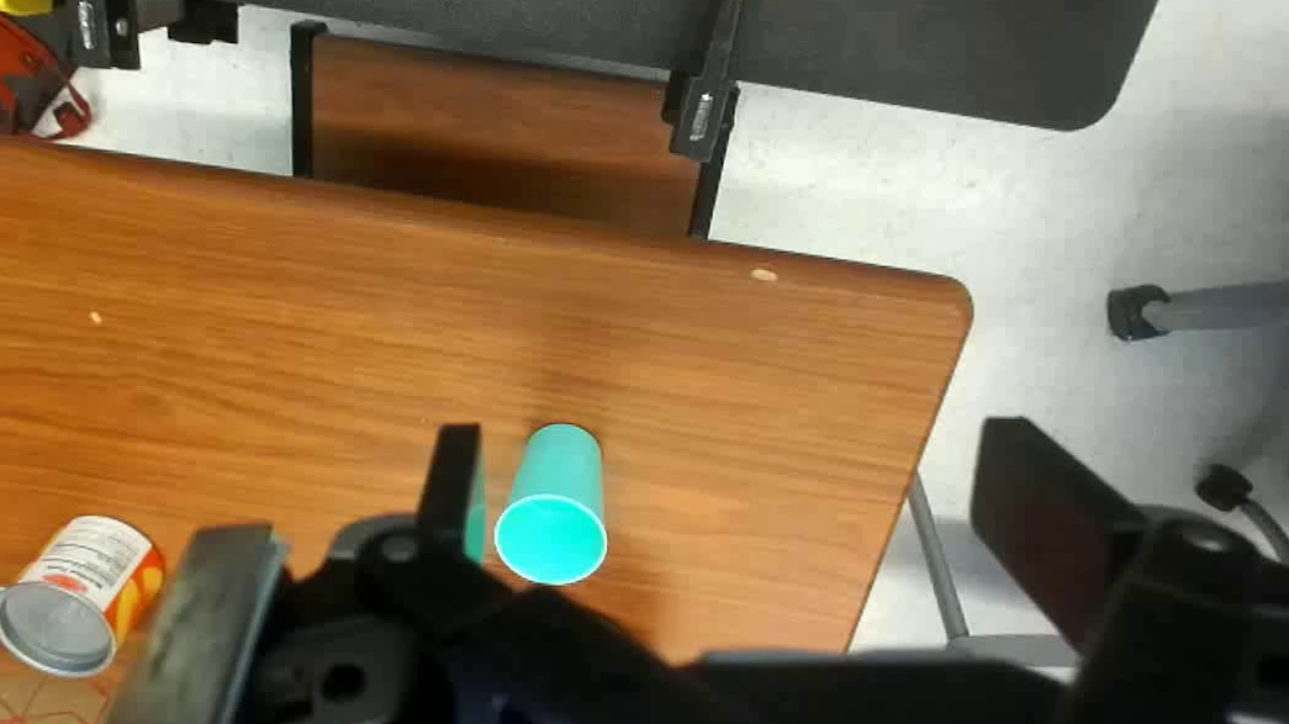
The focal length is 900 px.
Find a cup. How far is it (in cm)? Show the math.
Position in the image: (553, 505)
Opposite edges: (506, 505), (605, 505)
Apparent size = 605 − 506 = 99 px
Real size ≈ 4.3 cm
Distance = focal length × real size / apparent size = 900 × 4.3 / 99 = 39.1 cm
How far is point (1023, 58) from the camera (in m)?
0.381
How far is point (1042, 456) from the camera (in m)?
0.146
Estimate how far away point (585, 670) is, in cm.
8.9
